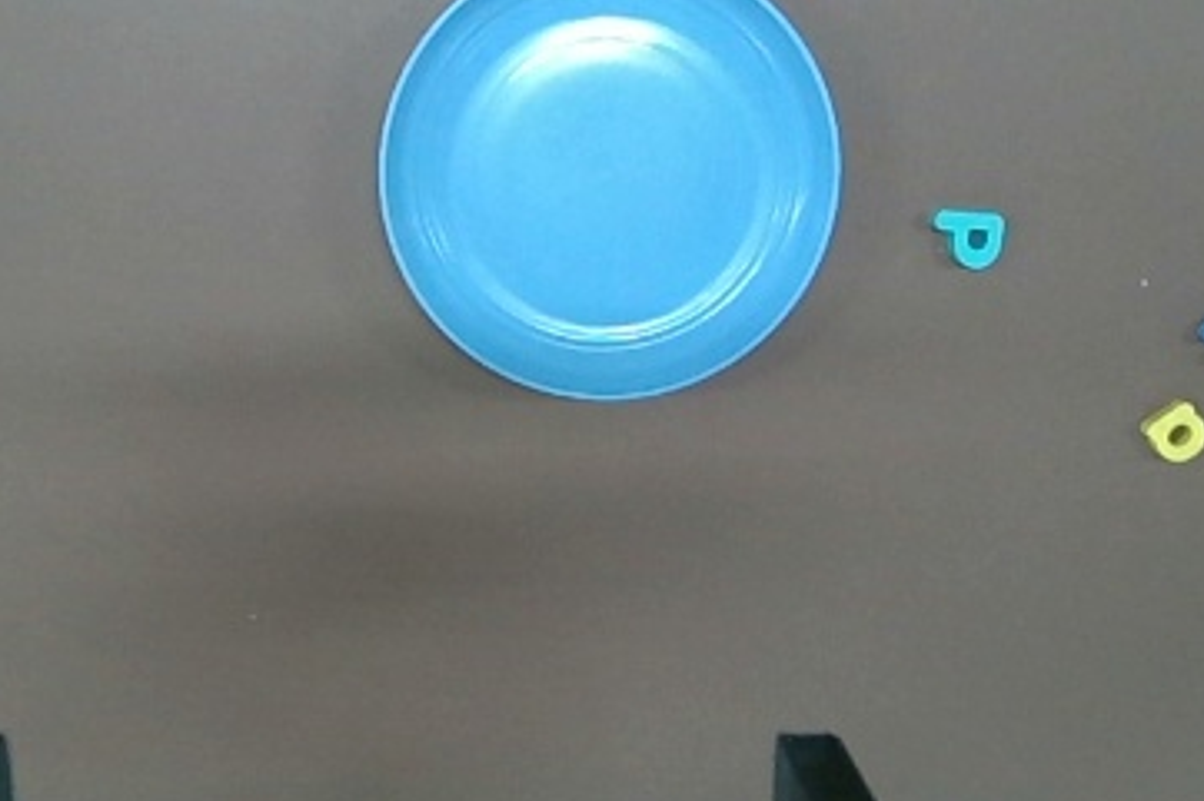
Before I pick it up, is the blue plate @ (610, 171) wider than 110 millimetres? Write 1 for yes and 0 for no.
1
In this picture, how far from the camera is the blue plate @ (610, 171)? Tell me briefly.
The blue plate @ (610, 171) appears at a camera distance of 57 centimetres.
